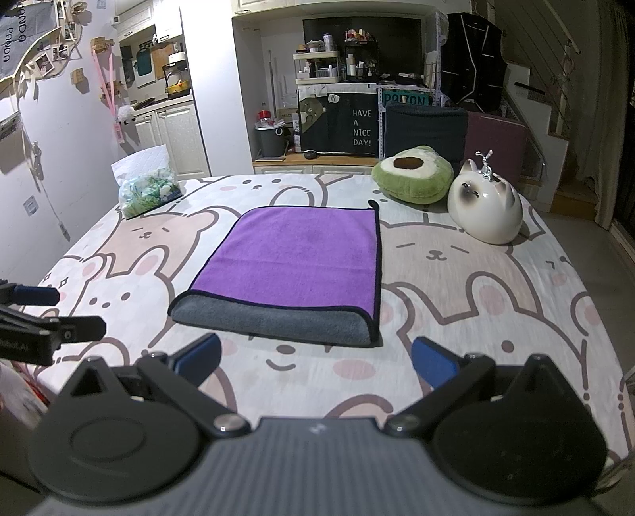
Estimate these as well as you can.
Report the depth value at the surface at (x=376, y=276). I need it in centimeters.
43.8 cm
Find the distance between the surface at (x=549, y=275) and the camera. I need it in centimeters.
40.6 cm
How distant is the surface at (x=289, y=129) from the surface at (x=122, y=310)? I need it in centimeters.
219.7 cm
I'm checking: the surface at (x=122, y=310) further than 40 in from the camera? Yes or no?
no
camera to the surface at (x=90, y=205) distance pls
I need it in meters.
0.911 m
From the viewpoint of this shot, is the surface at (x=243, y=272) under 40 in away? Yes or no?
yes
